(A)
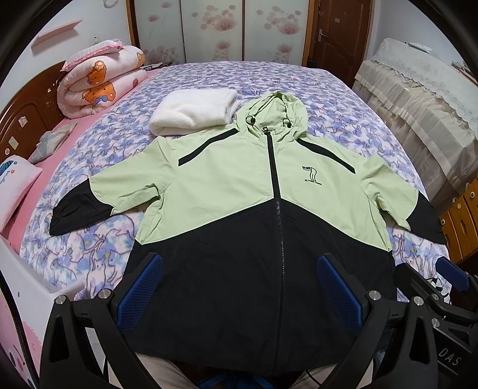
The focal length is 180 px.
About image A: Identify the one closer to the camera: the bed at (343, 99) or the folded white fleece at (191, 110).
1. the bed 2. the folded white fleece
2.
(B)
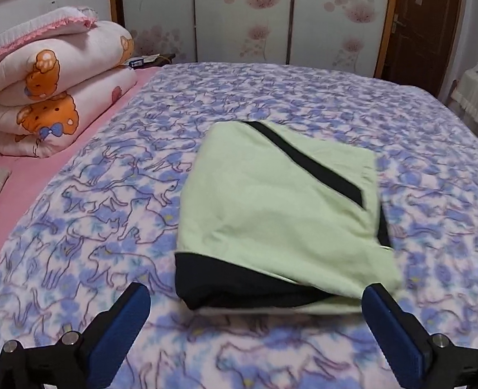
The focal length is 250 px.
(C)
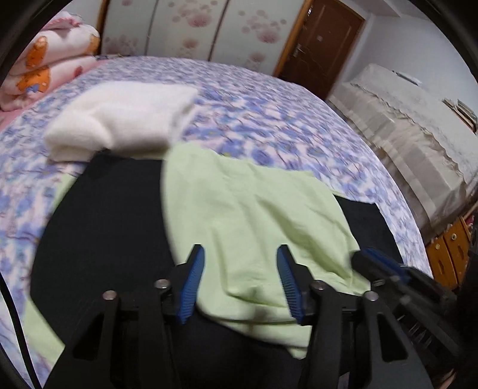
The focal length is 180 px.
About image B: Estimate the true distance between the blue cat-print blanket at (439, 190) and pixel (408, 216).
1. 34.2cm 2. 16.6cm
2.
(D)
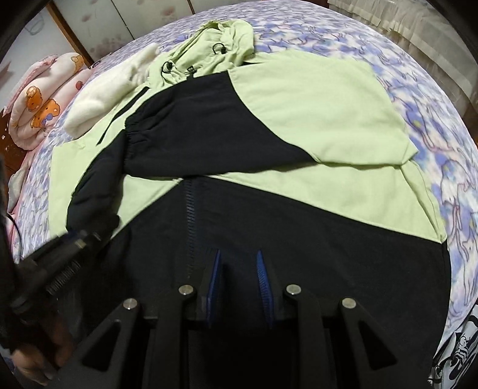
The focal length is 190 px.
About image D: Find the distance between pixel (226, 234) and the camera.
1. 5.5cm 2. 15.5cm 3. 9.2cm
2.
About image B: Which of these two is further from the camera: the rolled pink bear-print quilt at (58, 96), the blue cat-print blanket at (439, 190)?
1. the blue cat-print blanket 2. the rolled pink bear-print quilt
2.
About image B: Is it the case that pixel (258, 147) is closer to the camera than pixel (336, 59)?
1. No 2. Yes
2.
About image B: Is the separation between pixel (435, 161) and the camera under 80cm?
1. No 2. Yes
2.
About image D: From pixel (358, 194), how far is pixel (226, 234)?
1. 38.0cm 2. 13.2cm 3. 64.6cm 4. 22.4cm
2.
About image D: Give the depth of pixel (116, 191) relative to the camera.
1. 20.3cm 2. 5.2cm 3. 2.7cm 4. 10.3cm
1.
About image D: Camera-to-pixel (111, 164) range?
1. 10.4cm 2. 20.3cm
2.
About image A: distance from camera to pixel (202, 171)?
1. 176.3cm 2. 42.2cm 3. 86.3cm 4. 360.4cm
2.
